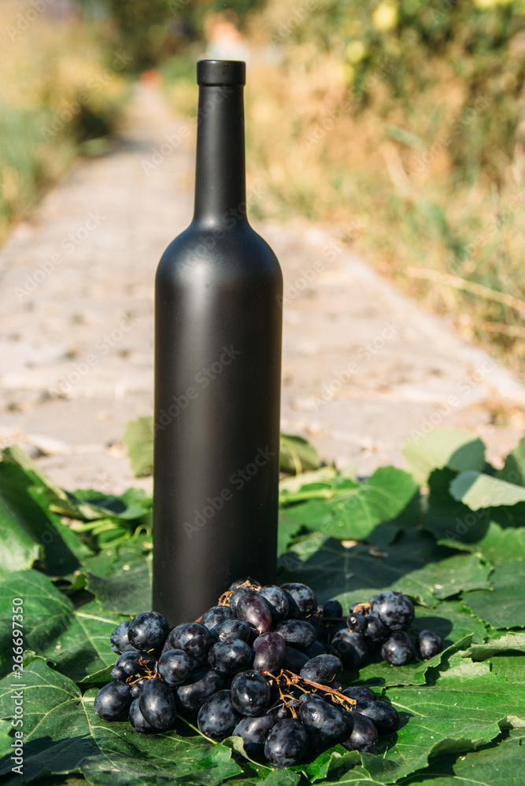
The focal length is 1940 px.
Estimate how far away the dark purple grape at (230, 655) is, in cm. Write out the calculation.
Endpoints: (207, 657), (252, 657)
Physical size ≈ 2.5 cm
Size in pixels = 252 − 207 = 45 px
Depth = focal length × physical size / size in pixels = 1940 × 2.5 / 45 = 107.8 cm
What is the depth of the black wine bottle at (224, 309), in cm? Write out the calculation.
Endpoints: (224, 60), (213, 603)
Physical size ≈ 31.5 cm
Size in pixels = √((224 − 213)² + (603 − 60)²) = 543 px
Depth = focal length × physical size / size in pixels = 1940 × 31.5 / 543 = 112.5 cm
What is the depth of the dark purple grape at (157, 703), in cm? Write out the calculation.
Endpoints: (157, 678), (157, 729)
Physical size ≈ 2.7 cm
Size in pixels = 729 − 678 = 51 px
Depth = focal length × physical size / size in pixels = 1940 × 2.7 / 51 = 102.7 cm
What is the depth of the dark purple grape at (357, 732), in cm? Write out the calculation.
Endpoints: (359, 713), (359, 751)
Physical size ≈ 2.1 cm
Size in pixels = 751 − 713 = 38 px
Depth = focal length × physical size / size in pixels = 1940 × 2.1 / 38 = 107.2 cm
